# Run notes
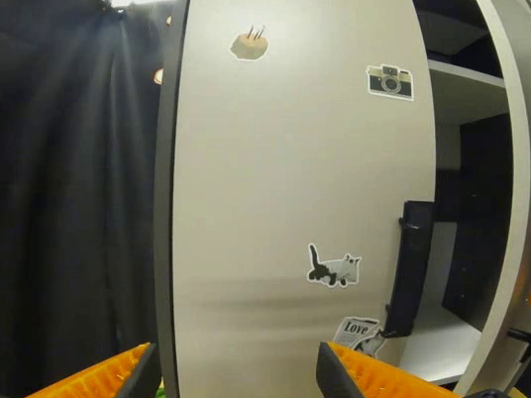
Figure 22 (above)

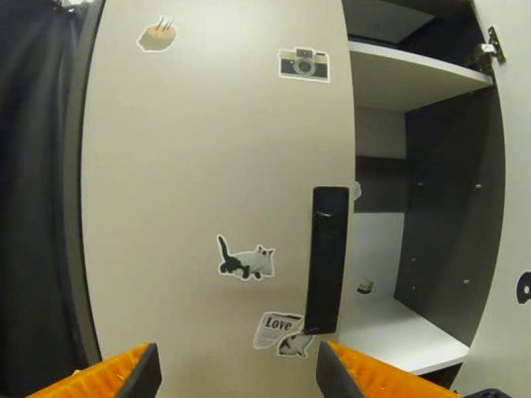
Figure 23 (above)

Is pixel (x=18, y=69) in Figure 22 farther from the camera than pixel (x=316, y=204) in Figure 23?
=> yes
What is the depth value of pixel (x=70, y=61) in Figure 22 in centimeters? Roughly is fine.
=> 66
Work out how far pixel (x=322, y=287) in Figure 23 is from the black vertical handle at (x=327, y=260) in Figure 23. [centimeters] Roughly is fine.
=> 3
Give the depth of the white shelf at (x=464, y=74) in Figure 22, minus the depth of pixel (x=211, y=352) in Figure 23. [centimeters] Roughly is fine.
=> 6
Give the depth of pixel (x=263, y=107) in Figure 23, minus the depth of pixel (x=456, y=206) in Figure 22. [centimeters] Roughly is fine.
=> -32
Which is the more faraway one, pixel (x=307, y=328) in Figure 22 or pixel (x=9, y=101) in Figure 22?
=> pixel (x=9, y=101) in Figure 22
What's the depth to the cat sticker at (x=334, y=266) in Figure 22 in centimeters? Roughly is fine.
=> 28
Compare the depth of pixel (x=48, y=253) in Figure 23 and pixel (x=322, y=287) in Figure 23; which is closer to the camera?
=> pixel (x=322, y=287) in Figure 23
